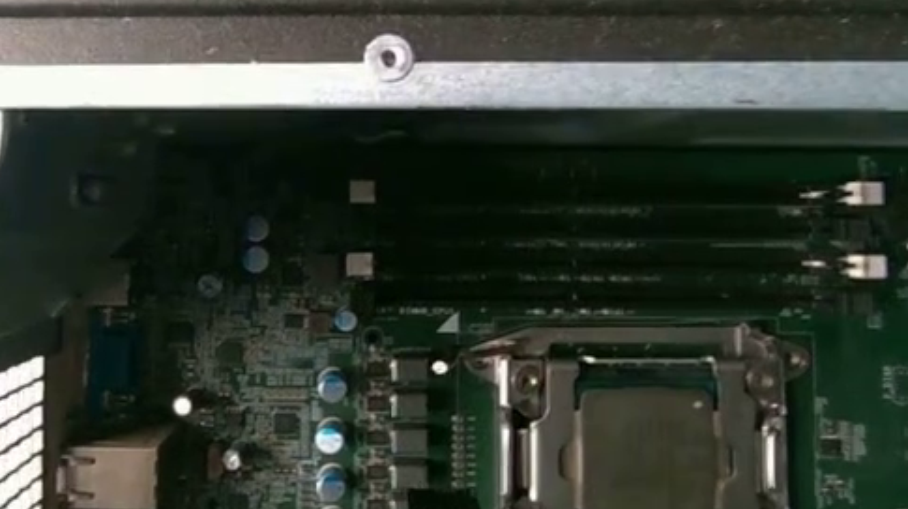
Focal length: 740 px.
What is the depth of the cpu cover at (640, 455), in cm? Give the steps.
Real size ≈ 9.5 cm
Endpoints: (459, 455), (787, 455)
Apparent size = 787 - 459 = 328 px
Depth = focal length * real size / apparent size = 740 * 9.5 / 328 = 21.4 cm
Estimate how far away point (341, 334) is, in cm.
22.2
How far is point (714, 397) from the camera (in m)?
0.21
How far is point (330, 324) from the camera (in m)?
0.22
